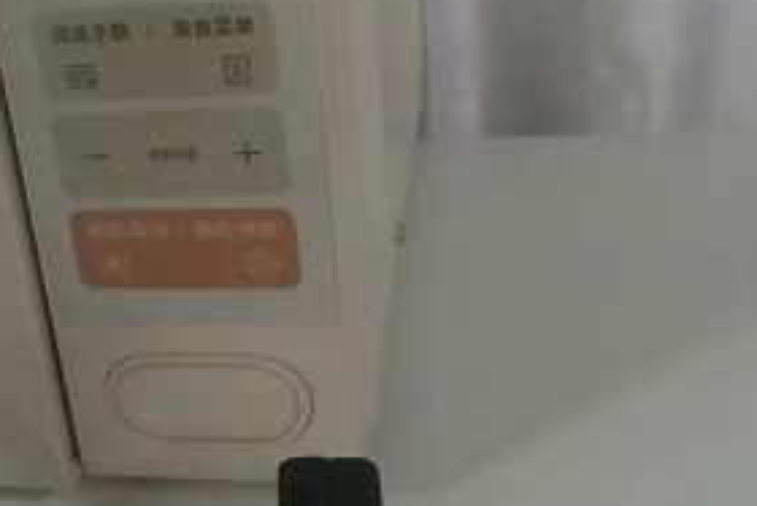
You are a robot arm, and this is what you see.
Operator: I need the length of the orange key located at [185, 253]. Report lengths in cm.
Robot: Roughly 5.8cm.
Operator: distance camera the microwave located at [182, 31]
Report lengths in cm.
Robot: Roughly 24.8cm.
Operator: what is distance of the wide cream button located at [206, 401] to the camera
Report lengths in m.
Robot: Roughly 0.290m.
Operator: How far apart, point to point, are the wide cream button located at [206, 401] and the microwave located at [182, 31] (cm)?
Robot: Roughly 10.6cm.
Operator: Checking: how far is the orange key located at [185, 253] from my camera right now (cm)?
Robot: Roughly 27.2cm.
